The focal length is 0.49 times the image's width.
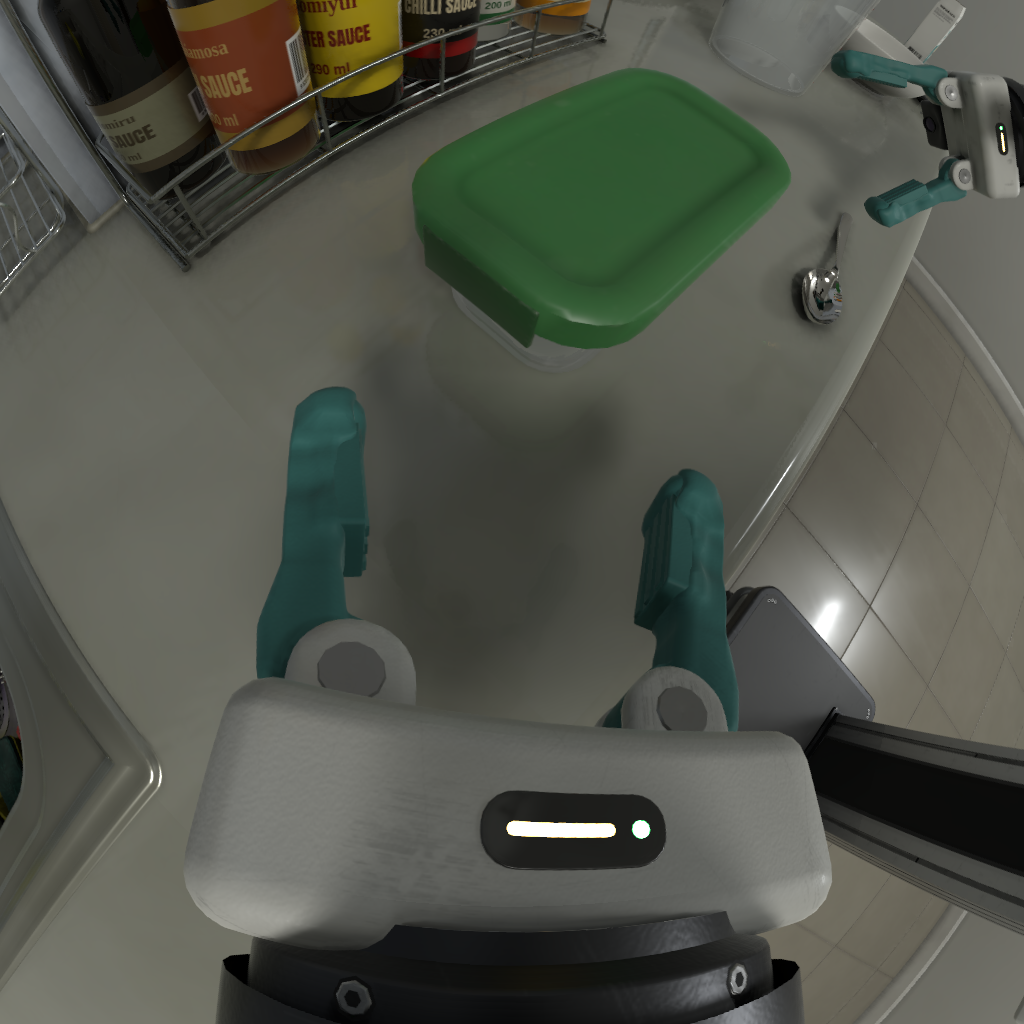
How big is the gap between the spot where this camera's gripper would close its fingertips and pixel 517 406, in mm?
84

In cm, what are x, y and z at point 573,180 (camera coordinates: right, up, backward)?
(2.2, 11.8, -15.1)

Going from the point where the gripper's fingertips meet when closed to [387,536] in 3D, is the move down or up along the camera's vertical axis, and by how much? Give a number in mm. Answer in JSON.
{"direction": "down", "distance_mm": 22}

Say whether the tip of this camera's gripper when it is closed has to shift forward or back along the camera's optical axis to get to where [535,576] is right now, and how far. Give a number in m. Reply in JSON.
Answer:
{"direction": "forward", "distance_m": 0.067}

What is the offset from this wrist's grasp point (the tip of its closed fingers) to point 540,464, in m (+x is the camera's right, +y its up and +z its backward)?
(0.010, 0.006, -0.075)

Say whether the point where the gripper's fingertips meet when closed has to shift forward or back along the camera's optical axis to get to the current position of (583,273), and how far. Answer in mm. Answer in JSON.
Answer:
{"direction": "forward", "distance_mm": 21}

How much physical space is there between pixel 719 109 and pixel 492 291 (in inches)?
6.33

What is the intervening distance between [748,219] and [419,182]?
0.12m

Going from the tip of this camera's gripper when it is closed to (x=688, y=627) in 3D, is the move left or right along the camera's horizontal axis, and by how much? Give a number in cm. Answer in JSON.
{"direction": "right", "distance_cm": 3.2}

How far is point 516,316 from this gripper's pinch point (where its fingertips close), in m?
0.06

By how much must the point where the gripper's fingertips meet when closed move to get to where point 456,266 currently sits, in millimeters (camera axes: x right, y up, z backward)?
(-19, 67, -26)

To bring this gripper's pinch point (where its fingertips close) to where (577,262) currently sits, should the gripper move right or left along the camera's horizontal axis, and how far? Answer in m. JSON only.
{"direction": "right", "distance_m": 0.020}

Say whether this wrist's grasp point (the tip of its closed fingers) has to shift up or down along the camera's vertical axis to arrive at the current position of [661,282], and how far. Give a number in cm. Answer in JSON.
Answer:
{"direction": "up", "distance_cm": 5.9}

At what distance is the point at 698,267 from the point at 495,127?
0.300ft

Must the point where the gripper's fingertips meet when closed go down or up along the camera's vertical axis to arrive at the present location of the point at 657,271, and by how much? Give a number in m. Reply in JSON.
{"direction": "up", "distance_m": 0.064}

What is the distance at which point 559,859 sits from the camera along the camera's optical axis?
3.8 centimetres

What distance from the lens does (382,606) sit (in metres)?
0.18

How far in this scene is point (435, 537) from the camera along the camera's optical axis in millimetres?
187

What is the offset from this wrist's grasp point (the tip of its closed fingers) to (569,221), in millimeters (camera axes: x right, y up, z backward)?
(18, 84, -24)

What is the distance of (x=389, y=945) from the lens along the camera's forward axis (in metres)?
0.03
